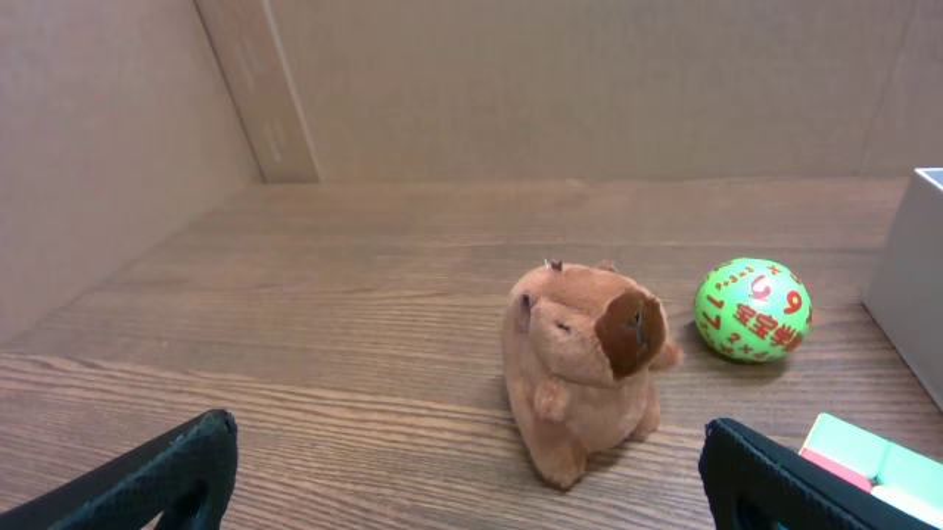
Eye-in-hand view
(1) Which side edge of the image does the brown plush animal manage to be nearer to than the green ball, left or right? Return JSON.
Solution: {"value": "left"}
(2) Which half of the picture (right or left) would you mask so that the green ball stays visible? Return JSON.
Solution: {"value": "left"}
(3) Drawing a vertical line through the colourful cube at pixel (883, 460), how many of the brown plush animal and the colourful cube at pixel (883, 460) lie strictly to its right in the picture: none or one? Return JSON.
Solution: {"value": "none"}
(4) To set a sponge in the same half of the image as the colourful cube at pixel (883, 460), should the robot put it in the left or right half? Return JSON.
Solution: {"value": "right"}
